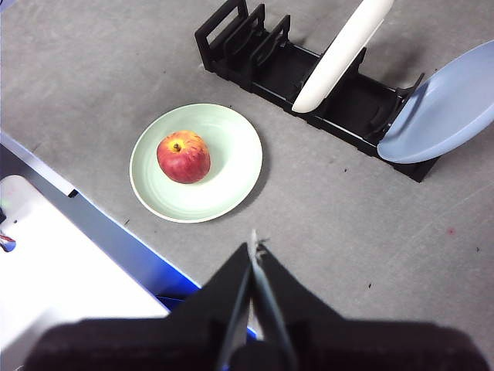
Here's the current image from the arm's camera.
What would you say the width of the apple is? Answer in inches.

2.8 in or so.

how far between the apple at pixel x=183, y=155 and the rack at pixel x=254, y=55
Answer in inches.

Around 7.5 in.

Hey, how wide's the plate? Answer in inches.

About 7.8 in across.

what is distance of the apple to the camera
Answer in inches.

Approximately 18.5 in.

